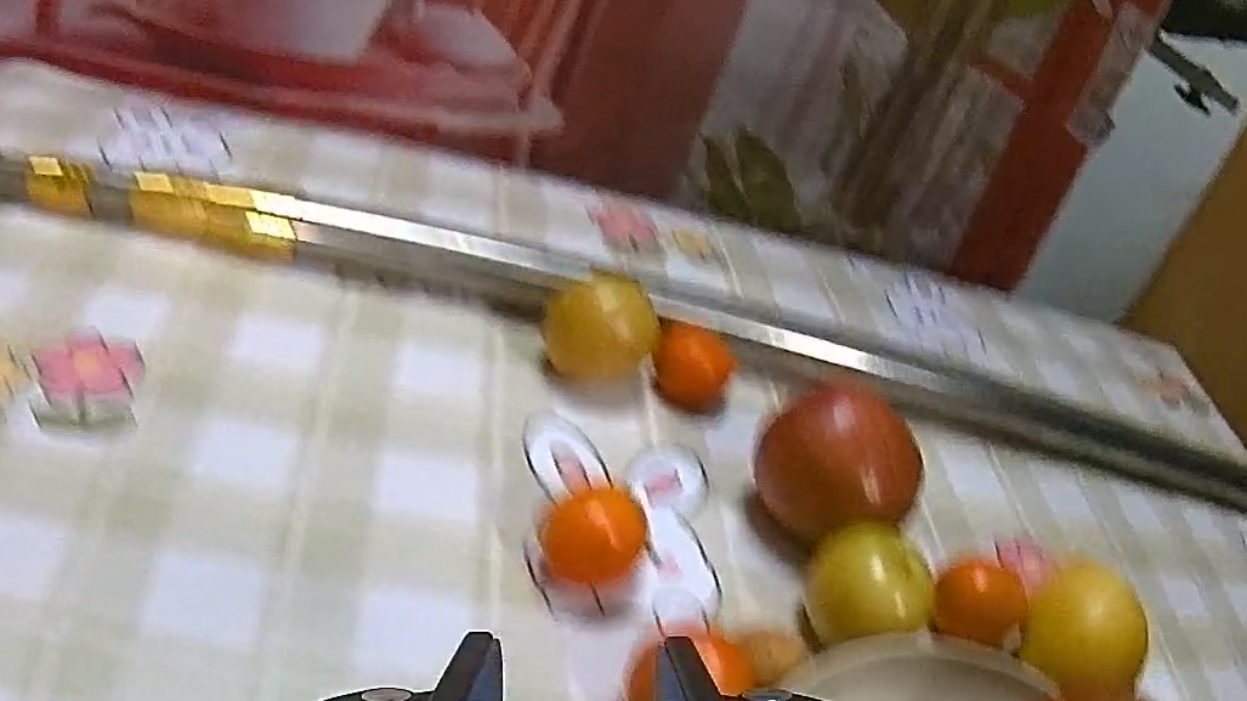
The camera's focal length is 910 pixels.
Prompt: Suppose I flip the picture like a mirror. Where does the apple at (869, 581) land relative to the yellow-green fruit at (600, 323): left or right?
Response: Left.

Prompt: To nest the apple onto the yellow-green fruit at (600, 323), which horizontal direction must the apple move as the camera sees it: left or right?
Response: Left.

